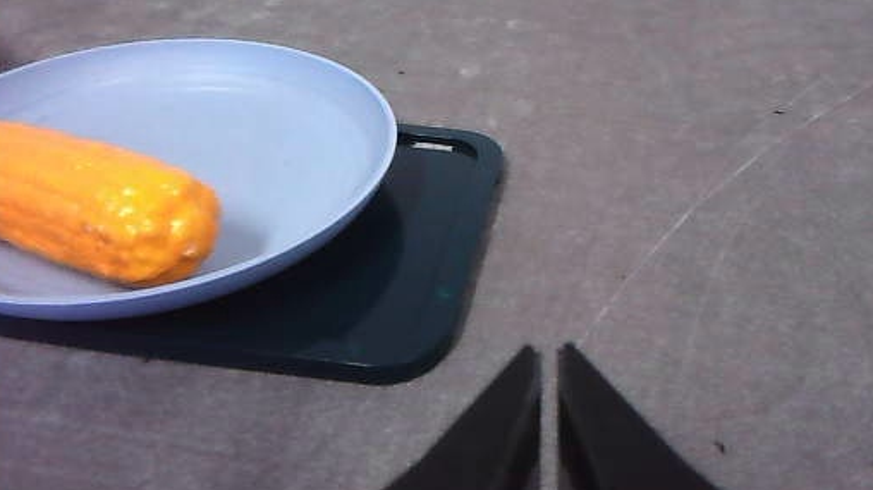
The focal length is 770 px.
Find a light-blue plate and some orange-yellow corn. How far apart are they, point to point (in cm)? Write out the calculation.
Light-blue plate: at (255, 122), depth: about 39.2 cm
Orange-yellow corn: at (86, 208), depth: about 26.0 cm
Gap across the image: about 3.9 cm
Depth gap = 39.2 - 26.0 = 13.2 cm
Total distance = sqrt(gap across the image^2 + depth gap^2) = sqrt(3.9^2 + 13.2^2) = 13.8 cm
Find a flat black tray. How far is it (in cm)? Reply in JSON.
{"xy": [402, 287], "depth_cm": 30.2}
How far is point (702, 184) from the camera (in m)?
0.389
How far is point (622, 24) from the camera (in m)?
0.560
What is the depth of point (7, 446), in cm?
23.4
